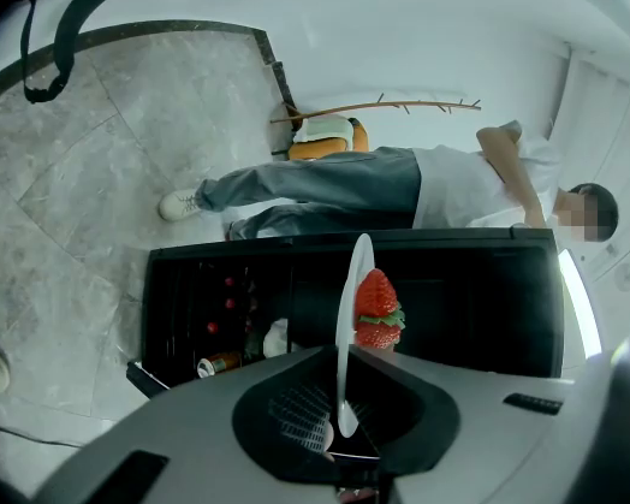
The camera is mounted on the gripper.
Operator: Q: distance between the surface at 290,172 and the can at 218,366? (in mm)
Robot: 551 millimeters
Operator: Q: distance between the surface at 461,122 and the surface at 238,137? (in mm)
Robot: 1770 millimeters
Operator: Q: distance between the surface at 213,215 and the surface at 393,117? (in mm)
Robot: 1552 millimeters
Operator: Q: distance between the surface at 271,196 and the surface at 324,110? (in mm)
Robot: 1378 millimeters
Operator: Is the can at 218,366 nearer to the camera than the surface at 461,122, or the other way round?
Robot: the can at 218,366
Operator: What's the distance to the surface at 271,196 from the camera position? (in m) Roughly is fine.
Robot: 0.56 meters
